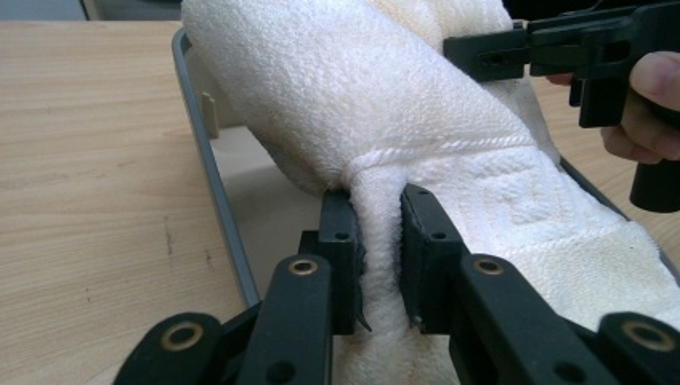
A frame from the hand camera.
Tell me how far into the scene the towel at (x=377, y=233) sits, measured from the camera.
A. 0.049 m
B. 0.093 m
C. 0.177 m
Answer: B
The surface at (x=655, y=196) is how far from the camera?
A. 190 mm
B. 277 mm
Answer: A
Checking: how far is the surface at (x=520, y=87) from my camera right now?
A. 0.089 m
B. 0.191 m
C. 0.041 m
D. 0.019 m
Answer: B
